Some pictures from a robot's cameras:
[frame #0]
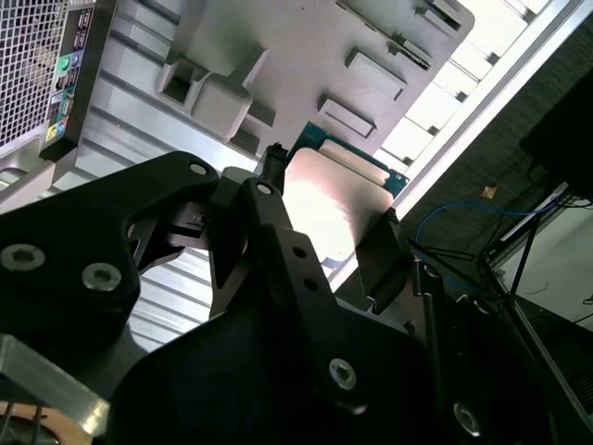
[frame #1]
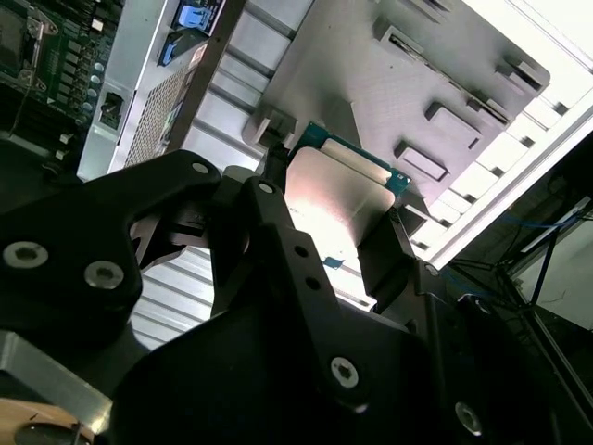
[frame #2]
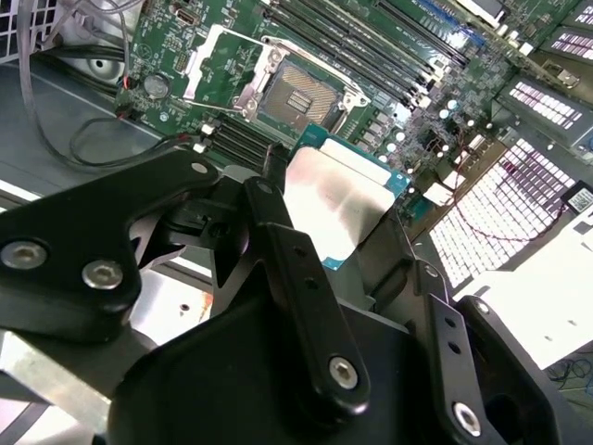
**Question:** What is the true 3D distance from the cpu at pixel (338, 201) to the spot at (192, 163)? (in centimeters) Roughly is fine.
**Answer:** In the real scene, the cpu at pixel (338, 201) and the spot at (192, 163) are separated by 6 cm, point to point.

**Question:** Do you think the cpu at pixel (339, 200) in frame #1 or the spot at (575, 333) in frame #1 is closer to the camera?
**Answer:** Measured from the camera, the closer of the cpu at pixel (339, 200) in frame #1 and the spot at (575, 333) in frame #1 is the cpu at pixel (339, 200) in frame #1.

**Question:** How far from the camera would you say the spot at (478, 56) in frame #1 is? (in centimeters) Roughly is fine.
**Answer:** The camera sees the spot at (478, 56) in frame #1 at a depth of 32 cm.

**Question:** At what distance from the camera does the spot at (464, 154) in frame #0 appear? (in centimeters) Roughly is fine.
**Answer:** Along the camera's viewing axis, the spot at (464, 154) in frame #0 is 124 cm out.

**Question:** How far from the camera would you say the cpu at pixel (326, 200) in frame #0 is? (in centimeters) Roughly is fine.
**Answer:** The depth at the cpu at pixel (326, 200) in frame #0 is 15 cm.

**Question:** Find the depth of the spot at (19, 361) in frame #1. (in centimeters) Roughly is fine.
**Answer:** The spot at (19, 361) in frame #1 is at a depth of 6 cm.

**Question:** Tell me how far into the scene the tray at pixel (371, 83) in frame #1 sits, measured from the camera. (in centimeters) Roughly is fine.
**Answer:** The depth at the tray at pixel (371, 83) in frame #1 is 34 cm.

